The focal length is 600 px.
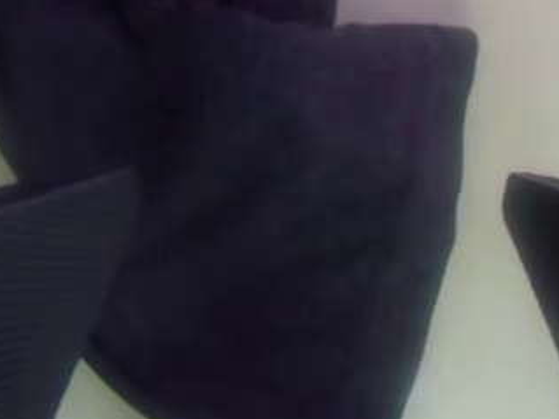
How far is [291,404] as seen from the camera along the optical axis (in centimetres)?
22.4

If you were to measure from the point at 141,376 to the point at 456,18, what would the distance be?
17.8cm

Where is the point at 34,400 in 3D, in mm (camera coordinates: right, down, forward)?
(-36, 31, 82)

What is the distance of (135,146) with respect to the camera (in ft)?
0.607

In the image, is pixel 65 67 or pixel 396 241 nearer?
pixel 65 67

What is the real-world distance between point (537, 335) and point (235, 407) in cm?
11.9

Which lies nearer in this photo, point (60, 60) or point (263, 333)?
point (60, 60)

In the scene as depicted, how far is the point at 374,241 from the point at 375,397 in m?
0.064

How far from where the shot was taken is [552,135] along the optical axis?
0.669 ft

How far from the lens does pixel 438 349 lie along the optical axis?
22.6 cm

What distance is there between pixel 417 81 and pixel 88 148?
0.107m

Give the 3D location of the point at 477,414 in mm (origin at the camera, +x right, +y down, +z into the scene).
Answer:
(78, 90, 234)

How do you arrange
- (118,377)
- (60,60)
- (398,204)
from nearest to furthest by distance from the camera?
(60,60), (398,204), (118,377)

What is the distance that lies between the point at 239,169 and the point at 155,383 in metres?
0.095

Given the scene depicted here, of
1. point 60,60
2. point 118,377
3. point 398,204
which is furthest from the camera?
point 118,377

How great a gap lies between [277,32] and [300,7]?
0.015 m

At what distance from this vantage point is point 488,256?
216mm

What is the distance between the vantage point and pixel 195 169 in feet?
0.639

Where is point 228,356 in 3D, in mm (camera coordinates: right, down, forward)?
(-19, 56, 221)

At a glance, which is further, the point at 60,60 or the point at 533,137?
the point at 533,137

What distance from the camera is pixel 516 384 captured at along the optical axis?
0.230 m

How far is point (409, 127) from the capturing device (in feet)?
0.628

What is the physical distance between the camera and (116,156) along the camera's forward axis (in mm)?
184
